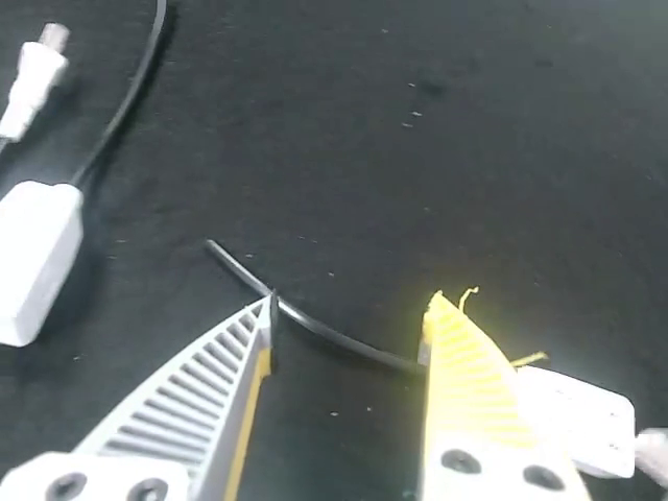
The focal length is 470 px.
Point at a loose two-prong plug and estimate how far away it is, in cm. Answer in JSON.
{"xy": [31, 74], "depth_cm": 19.1}
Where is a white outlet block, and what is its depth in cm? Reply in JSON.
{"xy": [38, 257], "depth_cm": 15.0}
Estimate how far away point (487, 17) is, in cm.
33.2
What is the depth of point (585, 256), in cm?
25.6
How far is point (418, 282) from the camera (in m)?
0.22
